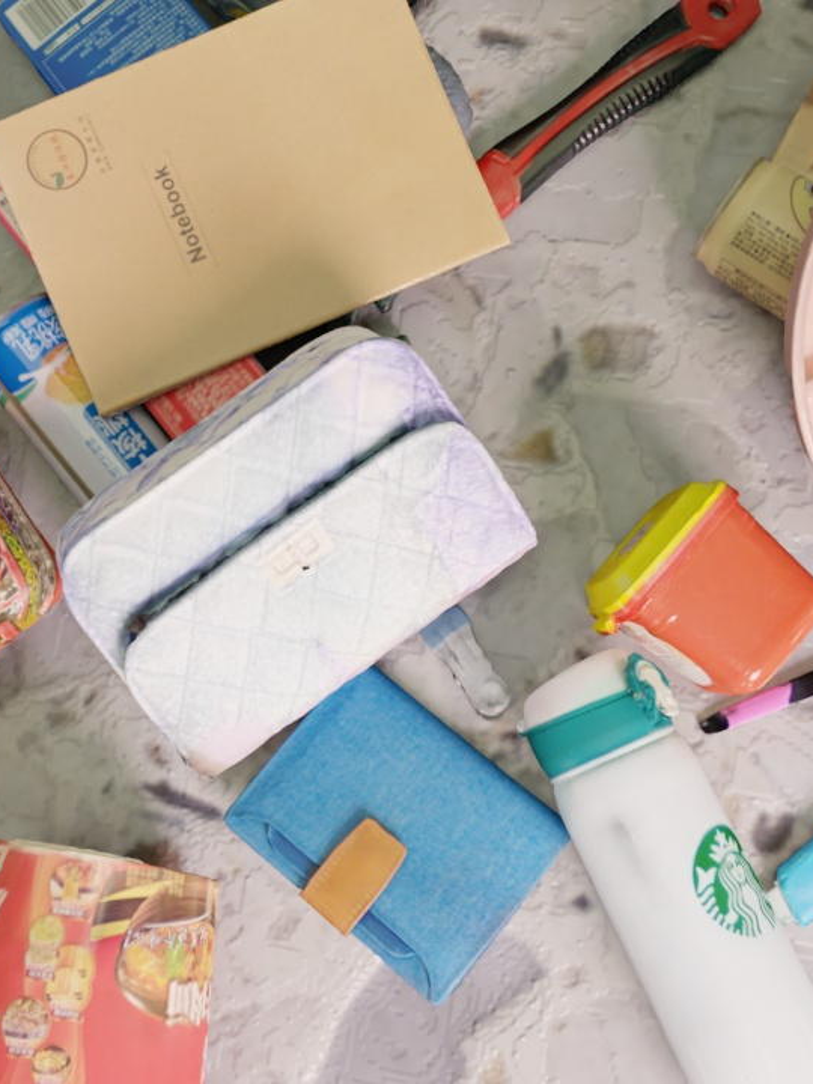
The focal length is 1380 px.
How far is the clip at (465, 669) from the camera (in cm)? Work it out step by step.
Endpoints: (436, 618), (506, 710)
True span ≈ 5.5 cm
Apparent span = √((506 - 436)² + (710 - 618)²) = 116 px
Distance from the camera = focal length · true span / apparent span = 1380 · 5.5 / 116 = 65.4 cm
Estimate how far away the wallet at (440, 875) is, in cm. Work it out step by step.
Endpoints: (287, 737), (509, 921)
True span ≈ 13.4 cm
Apparent span = √((509 - 287)² + (921 - 737)²) = 288 px
Distance from the camera = focal length · true span / apparent span = 1380 · 13.4 / 288 = 64.2 cm
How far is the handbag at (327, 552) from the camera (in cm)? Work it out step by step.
Endpoints: (111, 668), (461, 415)
True span ≈ 19.3 cm
Apparent span = √((461 - 111)² + (668 - 415)²) = 432 px
Distance from the camera = focal length · true span / apparent span = 1380 · 19.3 / 432 = 61.7 cm
